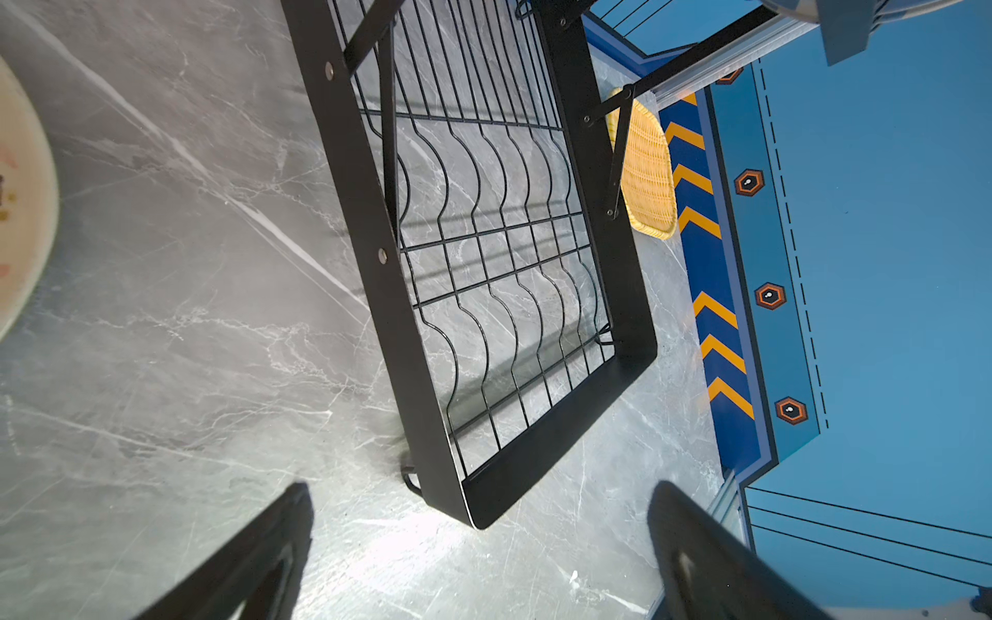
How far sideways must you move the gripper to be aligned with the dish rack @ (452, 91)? 28 mm to the left.
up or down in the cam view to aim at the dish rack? The gripper should go up.
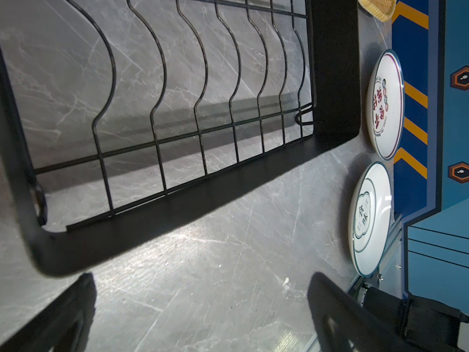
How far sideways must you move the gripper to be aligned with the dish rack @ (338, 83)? 145 mm to the right.
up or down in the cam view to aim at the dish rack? The gripper should go up.
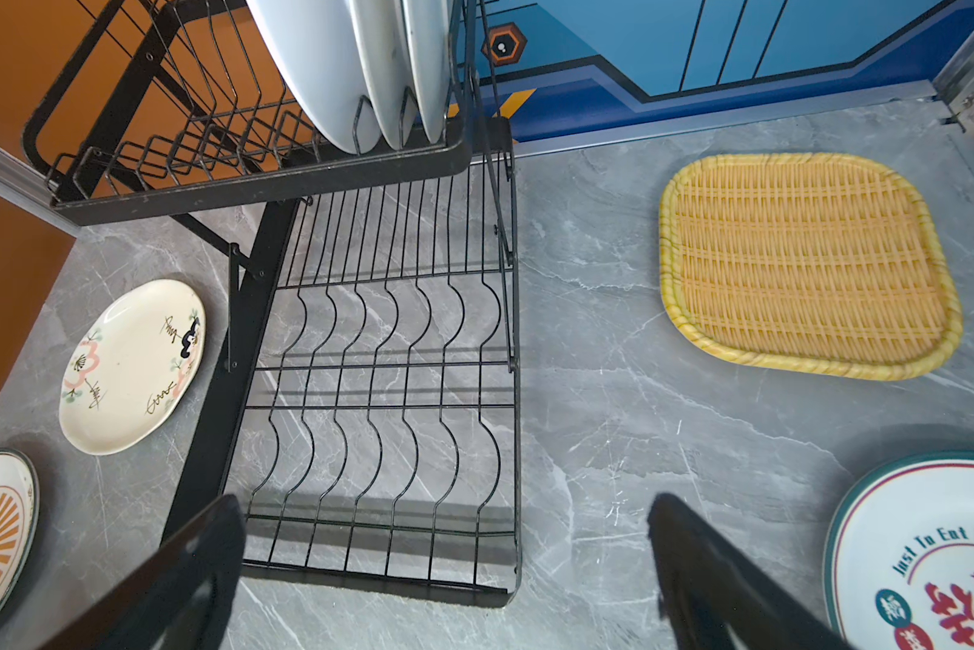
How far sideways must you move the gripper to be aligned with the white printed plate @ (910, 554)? 305 mm to the right.
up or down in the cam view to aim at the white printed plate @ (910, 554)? The gripper should go down.
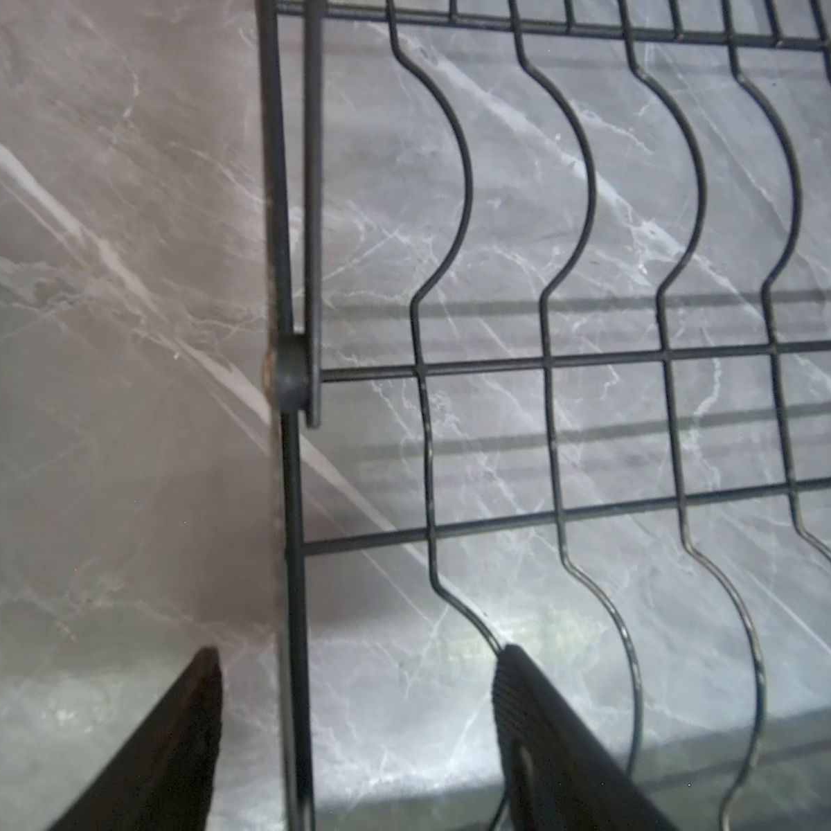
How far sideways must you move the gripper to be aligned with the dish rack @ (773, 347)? 143 mm to the right.
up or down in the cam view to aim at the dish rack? The gripper should go up.
